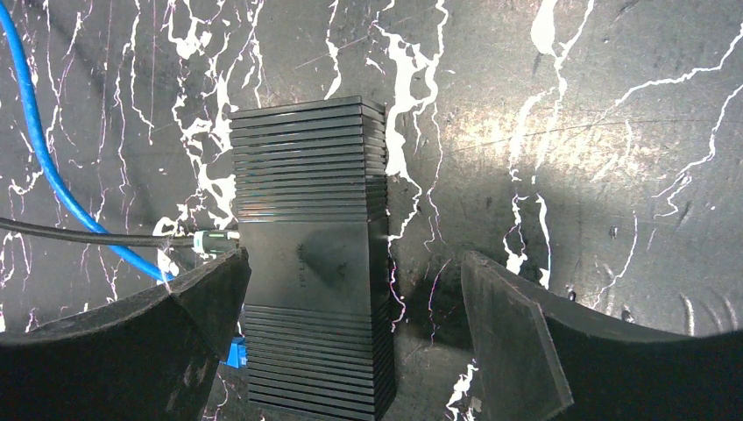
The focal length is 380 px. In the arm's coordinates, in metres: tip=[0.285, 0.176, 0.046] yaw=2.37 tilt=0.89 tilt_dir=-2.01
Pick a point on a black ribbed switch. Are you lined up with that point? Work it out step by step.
Black ribbed switch: at (307, 146)
Where the gripper would land if lowered vertically: (359, 256)
Error right in the picture ≈ -0.022 m
Error up in the picture ≈ 0.046 m
Picture right, in the arm's axes = (cos(yaw), sin(yaw)) = (cos(2.37), sin(2.37)) = (-0.717, 0.697)
Picture up, in the arm's axes = (-sin(yaw), cos(yaw)) = (-0.697, -0.717)
Move = error right × picture right + error up × picture up = -0.022 × (-0.717, 0.697) + 0.046 × (-0.697, -0.717) = (-0.016, -0.048) m
New position = tip + move = (0.285, 0.176) + (-0.016, -0.048) = (0.269, 0.128) m
Distance to move = √((-0.016)² + (-0.048)²) = 0.051 m
Lined up (within 0.02 m)? 0.051 ≥ 0.02, so no
